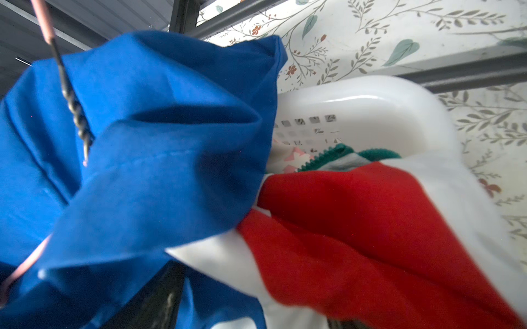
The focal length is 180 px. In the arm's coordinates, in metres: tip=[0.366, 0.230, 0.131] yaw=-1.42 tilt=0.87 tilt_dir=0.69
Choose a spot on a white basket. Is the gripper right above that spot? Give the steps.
White basket: pixel (372, 111)
Where the gripper would land: (316, 240)
Offset right in the image ≈ 0.061 m
Offset up in the image ≈ 0.081 m
Image right, in the arm's axes = (cos(yaw), sin(yaw)) = (cos(-1.42), sin(-1.42)) = (0.150, -0.989)
Image up, in the arm's axes = (-sin(yaw), cos(yaw)) = (0.989, 0.150)
Move = offset right × image right + offset up × image up = 0.061 × (0.150, -0.989) + 0.081 × (0.989, 0.150) = (0.089, -0.048) m
New position = tip + move = (0.366, 0.230) + (0.089, -0.048) = (0.455, 0.182) m
Length of the move = √(0.089² + (-0.048)²) = 0.101 m
Lined up (within 0.02 m)? 0.101 ≥ 0.02, so no
